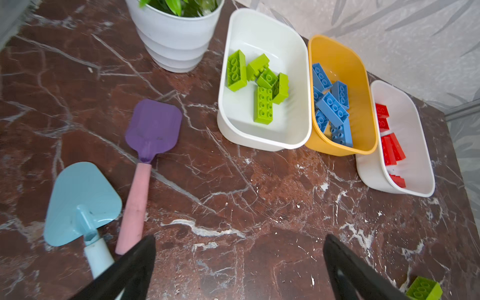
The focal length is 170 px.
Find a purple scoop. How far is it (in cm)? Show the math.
Location: (154, 127)
Endpoints: (142, 162), (162, 102)
Size in the image = √((162 − 142)² + (162 − 102)²) = 63 px
Real size ≈ 9.7 cm
Depth = focal length × real size ÷ size in the image = 170 × 9.7 ÷ 63 = 26.2 cm
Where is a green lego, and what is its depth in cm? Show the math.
Location: (262, 96)
Endpoints: (263, 87), (263, 123)
Size in the image = 123 − 87 = 36 px
Real size ≈ 6.6 cm
Depth = focal length × real size ÷ size in the image = 170 × 6.6 ÷ 36 = 31.2 cm
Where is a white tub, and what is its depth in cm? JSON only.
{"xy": [257, 34], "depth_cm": 35.2}
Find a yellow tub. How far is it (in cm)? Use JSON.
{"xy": [342, 65], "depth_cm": 42.0}
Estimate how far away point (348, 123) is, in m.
0.369
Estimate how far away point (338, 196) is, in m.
0.352
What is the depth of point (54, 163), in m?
0.213
